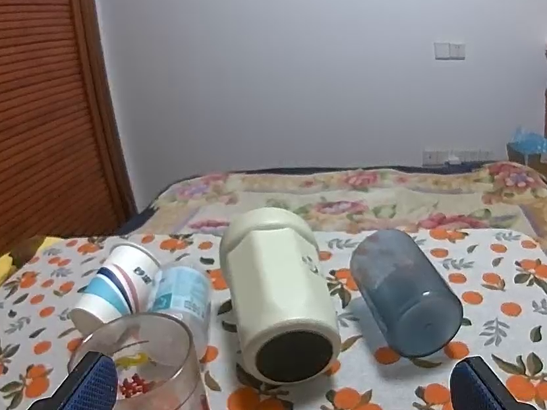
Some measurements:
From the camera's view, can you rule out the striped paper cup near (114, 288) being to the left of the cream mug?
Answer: no
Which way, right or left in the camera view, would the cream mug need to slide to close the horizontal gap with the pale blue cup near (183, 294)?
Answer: left
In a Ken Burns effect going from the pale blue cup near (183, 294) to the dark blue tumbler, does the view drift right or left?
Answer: right
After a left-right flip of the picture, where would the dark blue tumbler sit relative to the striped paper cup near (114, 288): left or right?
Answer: left
